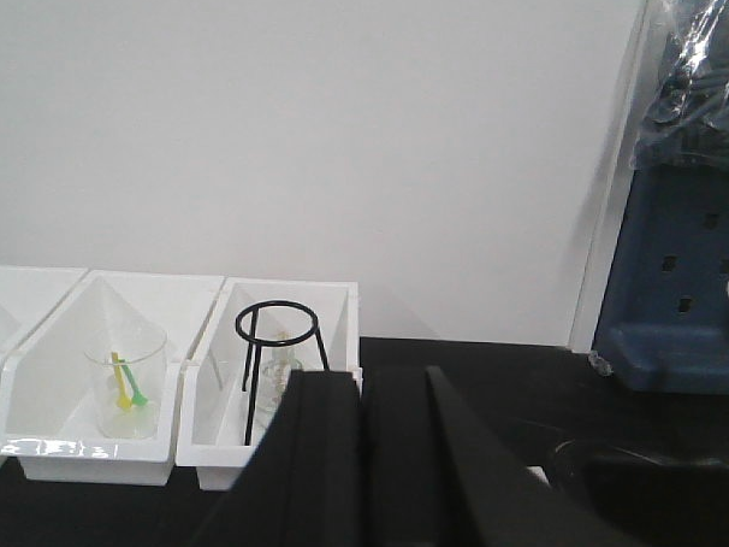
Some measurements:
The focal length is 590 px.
> Range to the point at (401, 321) (cm)? Number only.
79.9
> I'd like to know which is nearer the camera: the point at (39, 452) or the point at (617, 29).
point at (39, 452)
> Camera distance of the point at (167, 184) (cm)? Number only.
71.3
> What's the distance from my viewpoint to the point at (456, 298) (cm)? Number only.
78.4
> How far is the point at (719, 475) from me, looking through this camera (cm)? Number only.
62.2
